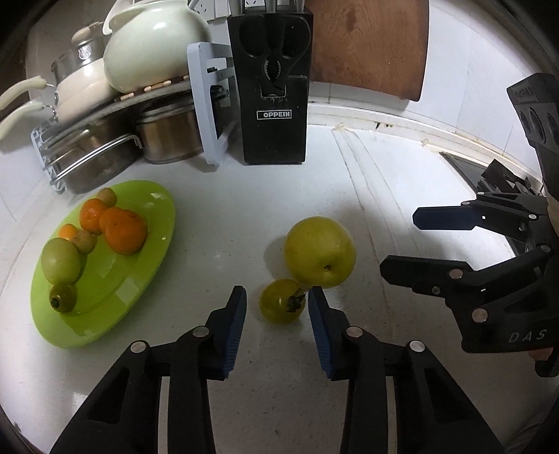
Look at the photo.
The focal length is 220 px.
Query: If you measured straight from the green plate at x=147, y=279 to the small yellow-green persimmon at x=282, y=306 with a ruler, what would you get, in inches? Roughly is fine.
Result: They're about 4 in apart.
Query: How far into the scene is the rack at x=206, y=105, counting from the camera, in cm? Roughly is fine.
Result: 19 cm or so.
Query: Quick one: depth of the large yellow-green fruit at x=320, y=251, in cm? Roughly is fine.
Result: Depth: 13 cm.
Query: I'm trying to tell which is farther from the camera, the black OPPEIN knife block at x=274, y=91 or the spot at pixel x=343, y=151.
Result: The spot at pixel x=343, y=151 is the more distant one.
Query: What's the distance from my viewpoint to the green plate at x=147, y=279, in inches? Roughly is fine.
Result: Roughly 5 in.
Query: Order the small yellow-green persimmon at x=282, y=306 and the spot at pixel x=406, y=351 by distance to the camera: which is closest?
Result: That's the spot at pixel x=406, y=351.
